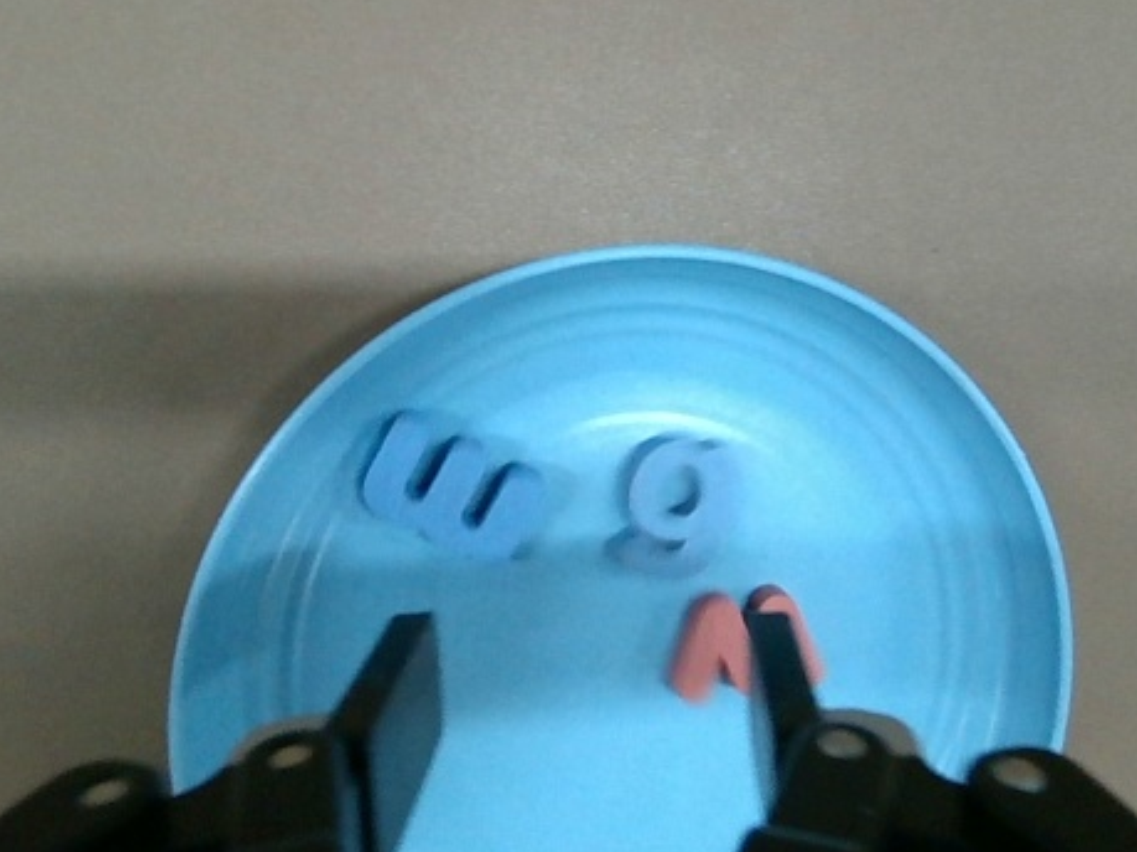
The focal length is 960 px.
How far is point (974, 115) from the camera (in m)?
0.24
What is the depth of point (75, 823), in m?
0.10
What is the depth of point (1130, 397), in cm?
25.0
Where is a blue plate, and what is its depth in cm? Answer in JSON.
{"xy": [888, 494], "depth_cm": 23.2}
